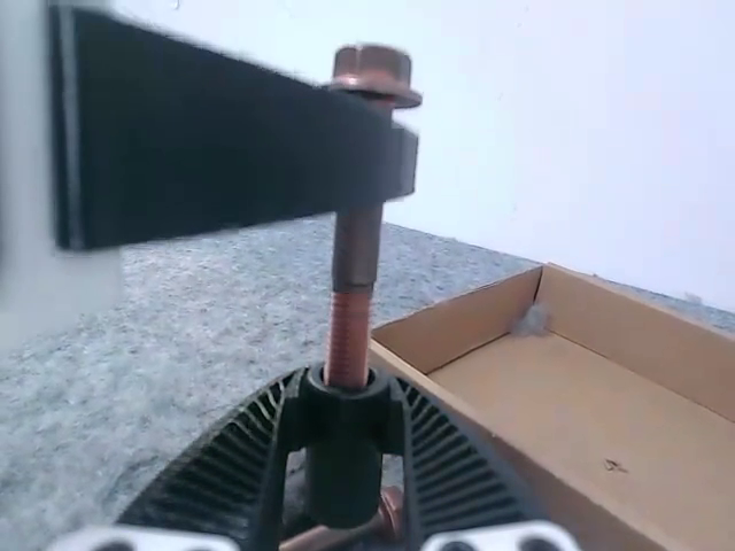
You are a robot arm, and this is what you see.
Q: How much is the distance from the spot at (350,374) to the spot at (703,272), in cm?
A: 36.2 centimetres
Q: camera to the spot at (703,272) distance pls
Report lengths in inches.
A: 14.9 inches
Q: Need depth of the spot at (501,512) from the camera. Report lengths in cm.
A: 8.2 centimetres
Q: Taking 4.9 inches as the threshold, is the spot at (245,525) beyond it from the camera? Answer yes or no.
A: no
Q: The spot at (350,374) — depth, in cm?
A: 11.8 centimetres
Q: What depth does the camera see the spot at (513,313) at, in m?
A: 0.298 metres
